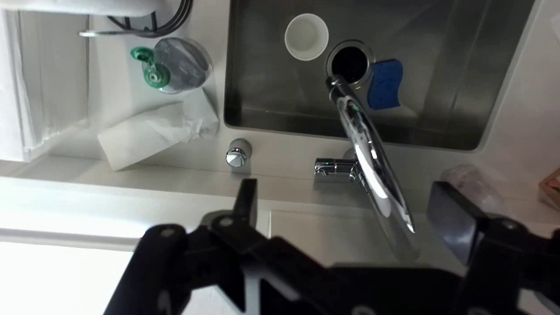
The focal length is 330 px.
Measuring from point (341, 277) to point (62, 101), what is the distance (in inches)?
24.14

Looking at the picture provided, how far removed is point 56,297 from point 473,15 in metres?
1.08

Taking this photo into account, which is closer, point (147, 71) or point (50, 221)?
point (147, 71)

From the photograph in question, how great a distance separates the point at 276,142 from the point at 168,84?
290mm

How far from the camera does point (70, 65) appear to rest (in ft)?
1.81

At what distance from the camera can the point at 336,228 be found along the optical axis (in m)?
0.60

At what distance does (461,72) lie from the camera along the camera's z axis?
2.624 ft

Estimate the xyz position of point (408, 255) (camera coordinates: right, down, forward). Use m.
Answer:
(0.139, 0.106, 0.352)

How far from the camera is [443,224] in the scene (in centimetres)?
14.7

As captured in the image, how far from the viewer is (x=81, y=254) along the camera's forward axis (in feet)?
2.03

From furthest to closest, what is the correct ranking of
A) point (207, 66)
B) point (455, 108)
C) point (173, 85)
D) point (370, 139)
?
1. point (455, 108)
2. point (207, 66)
3. point (173, 85)
4. point (370, 139)

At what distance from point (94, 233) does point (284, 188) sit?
380 mm

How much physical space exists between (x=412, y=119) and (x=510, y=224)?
0.79 meters

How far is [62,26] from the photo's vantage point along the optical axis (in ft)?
1.67

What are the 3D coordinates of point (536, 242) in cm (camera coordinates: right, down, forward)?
(8.9, 3.0, 11.3)

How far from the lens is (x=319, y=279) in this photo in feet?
0.27

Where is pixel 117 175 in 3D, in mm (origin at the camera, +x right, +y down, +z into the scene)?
(-317, 35, 637)

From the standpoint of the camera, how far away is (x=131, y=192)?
603 mm

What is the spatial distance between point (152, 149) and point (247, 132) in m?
0.19

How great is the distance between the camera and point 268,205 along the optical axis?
62.2 centimetres

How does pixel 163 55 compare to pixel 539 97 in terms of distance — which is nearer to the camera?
pixel 163 55

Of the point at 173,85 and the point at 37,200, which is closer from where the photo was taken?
the point at 173,85

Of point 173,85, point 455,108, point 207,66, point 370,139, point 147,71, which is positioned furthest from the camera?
point 455,108
